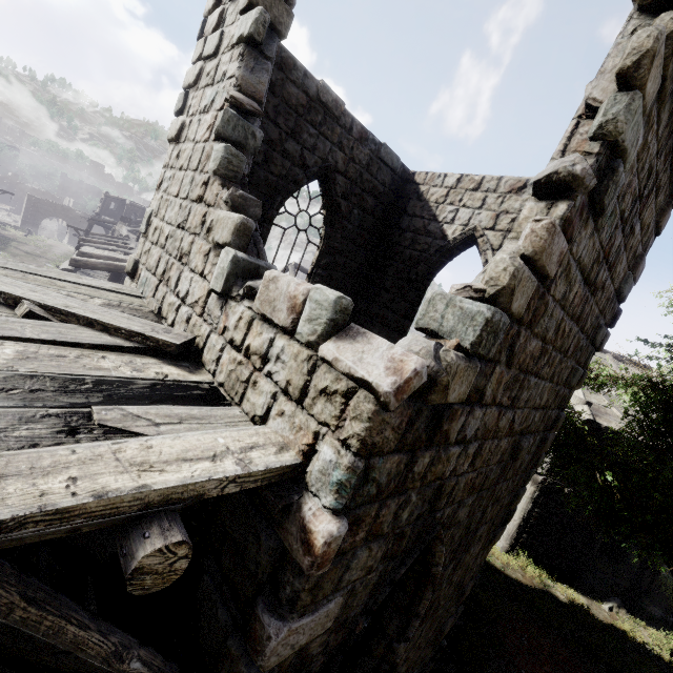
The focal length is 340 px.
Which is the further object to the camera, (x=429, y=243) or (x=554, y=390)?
(x=429, y=243)

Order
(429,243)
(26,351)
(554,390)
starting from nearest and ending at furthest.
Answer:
(26,351) → (554,390) → (429,243)

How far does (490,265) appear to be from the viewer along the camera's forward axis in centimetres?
260

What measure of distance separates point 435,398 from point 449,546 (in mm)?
3227

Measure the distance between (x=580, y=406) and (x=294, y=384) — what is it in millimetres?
14684

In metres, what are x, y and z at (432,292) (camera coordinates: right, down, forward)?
(0.77, -0.35, 2.71)

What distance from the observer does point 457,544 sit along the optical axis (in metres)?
4.69

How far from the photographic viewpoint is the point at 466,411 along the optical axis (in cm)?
300

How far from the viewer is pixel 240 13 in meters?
4.44

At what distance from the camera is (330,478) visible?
2189mm

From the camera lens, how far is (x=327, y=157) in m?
7.44

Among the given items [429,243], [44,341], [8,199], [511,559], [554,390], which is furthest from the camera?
[8,199]

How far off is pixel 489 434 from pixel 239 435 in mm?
2754

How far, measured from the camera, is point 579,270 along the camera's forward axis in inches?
144

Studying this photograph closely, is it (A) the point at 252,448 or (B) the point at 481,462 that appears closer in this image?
(A) the point at 252,448

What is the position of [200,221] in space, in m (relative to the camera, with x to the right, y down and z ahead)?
(-1.76, -1.49, 4.34)

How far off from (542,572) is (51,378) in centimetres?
1760

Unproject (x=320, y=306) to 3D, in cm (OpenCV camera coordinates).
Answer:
(-12, -22, 248)

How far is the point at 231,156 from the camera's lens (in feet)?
13.5

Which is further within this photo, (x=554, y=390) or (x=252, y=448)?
(x=554, y=390)

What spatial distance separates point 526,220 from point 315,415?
2.62 metres

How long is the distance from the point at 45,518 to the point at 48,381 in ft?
4.42

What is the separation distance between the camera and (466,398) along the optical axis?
288 centimetres
